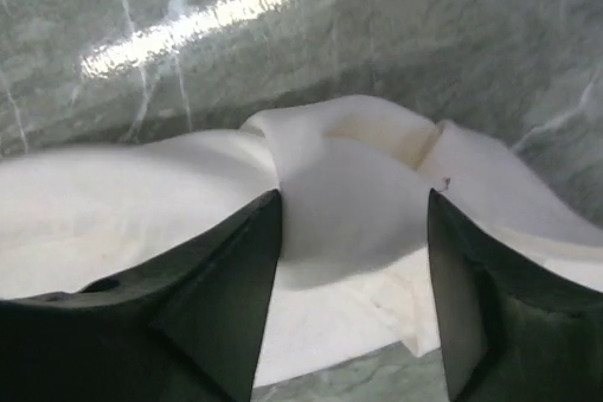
### how much left or right till im lined up with the cloth at <77, 214>
Reply in plain English.
Laterally, the cloth at <77, 214> lies away from the gripper tips by 151 mm left.

### Determine the axial distance between the fingertips and the cloth at <77, 214>. Reply in plain English.
Ignoring sideways offset, the cloth at <77, 214> is ahead of the fingertips along the tool axis by 47 mm.

